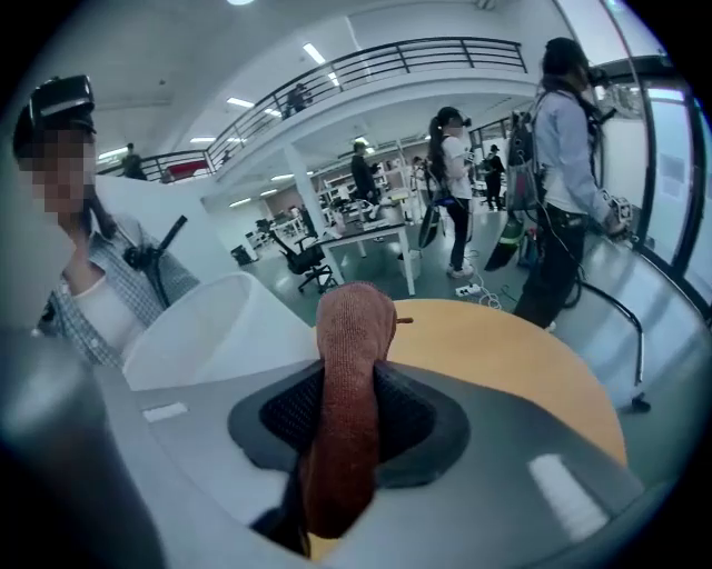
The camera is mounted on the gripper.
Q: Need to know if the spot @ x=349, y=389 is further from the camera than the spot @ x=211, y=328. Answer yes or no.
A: no
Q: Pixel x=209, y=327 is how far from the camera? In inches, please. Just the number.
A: 5.5
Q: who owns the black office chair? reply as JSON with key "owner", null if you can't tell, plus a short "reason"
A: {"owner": null, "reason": "can't tell ownership from a photo"}
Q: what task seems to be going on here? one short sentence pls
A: A gripper seems to be handling a reddish-brown knit fabric item over a round table.
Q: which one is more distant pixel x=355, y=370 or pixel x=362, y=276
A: pixel x=362, y=276
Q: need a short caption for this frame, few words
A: Wrist-cam view of a busy open lab
